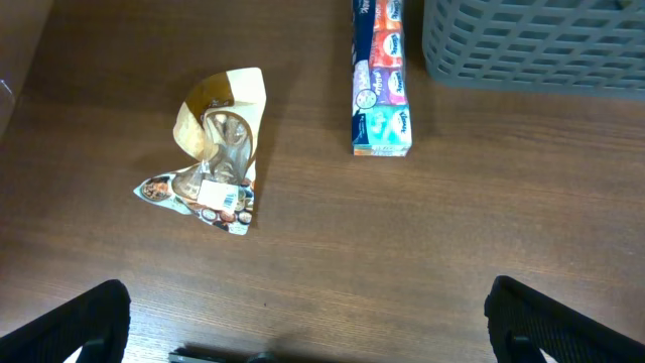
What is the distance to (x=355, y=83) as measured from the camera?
0.42 metres

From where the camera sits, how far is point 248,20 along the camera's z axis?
52.2 cm

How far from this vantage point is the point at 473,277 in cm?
40.6

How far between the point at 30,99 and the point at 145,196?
313 mm

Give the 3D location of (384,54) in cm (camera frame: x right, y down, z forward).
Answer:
(7.9, -16.4, 42.2)

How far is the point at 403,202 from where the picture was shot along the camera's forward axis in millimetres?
434

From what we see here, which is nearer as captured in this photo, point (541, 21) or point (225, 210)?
point (541, 21)

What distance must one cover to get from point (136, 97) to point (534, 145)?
585 mm

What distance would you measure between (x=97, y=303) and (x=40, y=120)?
595 millimetres

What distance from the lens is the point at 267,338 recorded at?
1.338ft

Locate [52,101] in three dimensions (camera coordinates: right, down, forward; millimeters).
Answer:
(-432, -129, 516)

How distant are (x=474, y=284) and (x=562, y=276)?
4.24 inches

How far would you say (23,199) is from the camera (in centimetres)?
47.9

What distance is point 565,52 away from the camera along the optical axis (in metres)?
0.35

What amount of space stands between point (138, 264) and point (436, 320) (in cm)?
39.7

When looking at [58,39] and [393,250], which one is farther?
[58,39]

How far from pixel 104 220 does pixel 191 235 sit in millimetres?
134

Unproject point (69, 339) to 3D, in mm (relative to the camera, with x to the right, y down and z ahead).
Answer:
(-54, 34, 69)

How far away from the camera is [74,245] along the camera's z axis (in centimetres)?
45.6

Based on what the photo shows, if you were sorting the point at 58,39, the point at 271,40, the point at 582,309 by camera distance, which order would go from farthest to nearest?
the point at 58,39 → the point at 271,40 → the point at 582,309

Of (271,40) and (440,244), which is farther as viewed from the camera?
(271,40)

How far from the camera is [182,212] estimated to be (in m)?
0.42

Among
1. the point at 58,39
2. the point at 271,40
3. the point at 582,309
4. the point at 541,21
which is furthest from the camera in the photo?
the point at 58,39
